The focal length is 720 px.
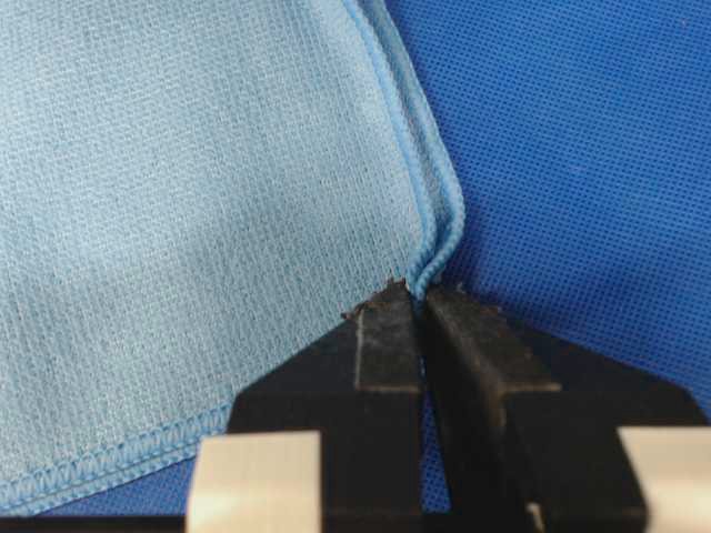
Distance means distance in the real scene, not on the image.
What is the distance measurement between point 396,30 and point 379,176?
0.102 ft

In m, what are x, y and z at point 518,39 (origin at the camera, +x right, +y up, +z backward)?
(0.034, 0.048, -0.147)

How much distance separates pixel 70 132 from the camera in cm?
14.1

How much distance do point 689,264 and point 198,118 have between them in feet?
0.328

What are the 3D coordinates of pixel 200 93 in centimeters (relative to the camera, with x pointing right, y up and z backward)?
(-2.9, 3.6, -14.1)

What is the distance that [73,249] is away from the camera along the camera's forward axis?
0.137 metres

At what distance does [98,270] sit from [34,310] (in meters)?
0.027

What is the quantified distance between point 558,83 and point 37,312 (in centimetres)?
11.8

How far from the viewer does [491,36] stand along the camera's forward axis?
147 millimetres

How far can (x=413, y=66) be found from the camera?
0.481ft

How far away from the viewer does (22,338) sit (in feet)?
0.508

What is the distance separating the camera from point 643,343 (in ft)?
0.473

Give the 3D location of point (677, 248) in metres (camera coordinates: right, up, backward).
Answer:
(0.064, 0.006, -0.141)

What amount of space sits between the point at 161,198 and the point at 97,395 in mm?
48

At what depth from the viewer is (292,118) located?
0.142 metres

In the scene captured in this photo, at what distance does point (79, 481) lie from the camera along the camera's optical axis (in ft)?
0.501

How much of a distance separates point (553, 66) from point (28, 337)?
12.4 cm

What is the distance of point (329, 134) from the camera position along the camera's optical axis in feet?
0.467
